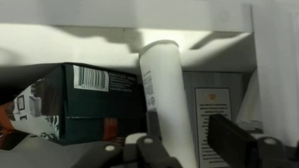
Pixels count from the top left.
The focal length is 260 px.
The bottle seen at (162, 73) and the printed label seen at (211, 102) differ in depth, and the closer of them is the bottle.
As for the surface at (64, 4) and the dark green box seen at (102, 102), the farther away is the dark green box seen at (102, 102).
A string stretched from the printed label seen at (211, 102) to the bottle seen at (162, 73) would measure 110 mm.
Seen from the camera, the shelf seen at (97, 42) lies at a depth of 163 mm.
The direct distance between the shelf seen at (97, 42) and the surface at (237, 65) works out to 140 mm.
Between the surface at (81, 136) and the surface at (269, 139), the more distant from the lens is the surface at (81, 136).
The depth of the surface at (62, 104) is 204 mm.
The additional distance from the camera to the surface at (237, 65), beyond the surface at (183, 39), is 79 mm.
